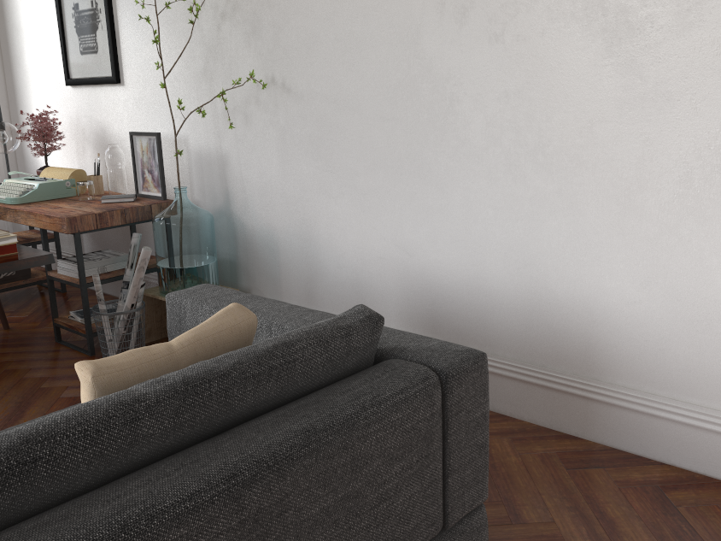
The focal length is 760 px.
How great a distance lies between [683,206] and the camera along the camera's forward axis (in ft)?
8.17

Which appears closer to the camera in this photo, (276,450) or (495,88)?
(276,450)

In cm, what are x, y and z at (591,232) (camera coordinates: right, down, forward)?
(83, -14, 273)

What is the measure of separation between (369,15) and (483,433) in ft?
6.35

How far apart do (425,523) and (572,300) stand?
1.24m

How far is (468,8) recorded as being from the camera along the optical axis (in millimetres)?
2881

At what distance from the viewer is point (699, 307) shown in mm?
2526

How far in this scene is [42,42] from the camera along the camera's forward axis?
5.14 metres

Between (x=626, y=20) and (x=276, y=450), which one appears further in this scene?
(x=626, y=20)

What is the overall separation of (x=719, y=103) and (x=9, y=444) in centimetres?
218

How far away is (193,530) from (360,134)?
2310 millimetres

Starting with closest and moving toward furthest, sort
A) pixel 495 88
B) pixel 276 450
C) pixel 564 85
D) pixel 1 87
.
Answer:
pixel 276 450 → pixel 564 85 → pixel 495 88 → pixel 1 87

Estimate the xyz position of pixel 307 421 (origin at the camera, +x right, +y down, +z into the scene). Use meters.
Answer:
(-0.11, 0.32, 1.61)

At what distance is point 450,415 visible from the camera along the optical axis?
1.91 meters

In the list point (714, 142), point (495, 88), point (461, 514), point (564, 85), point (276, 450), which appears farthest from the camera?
point (495, 88)

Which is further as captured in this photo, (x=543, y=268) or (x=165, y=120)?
(x=165, y=120)

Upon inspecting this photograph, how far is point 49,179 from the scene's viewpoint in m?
4.53

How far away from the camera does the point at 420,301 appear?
3.34 m

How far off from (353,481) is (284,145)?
7.72 ft

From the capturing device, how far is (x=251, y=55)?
3.75m

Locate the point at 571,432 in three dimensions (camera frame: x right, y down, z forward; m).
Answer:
(0.82, 0.63, 2.94)

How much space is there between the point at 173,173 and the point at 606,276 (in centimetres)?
266

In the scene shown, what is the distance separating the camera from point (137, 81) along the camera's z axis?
447 centimetres
